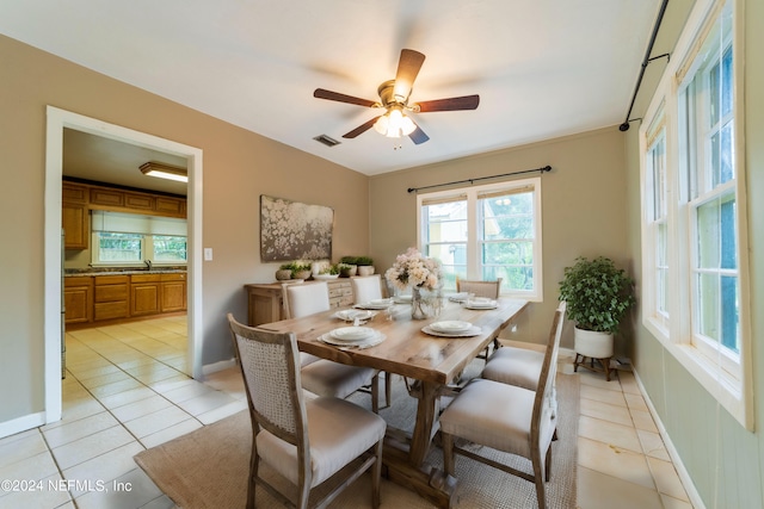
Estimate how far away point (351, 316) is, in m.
2.029
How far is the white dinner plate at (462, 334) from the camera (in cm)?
163.8
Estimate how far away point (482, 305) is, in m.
2.407
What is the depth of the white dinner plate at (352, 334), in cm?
152.5
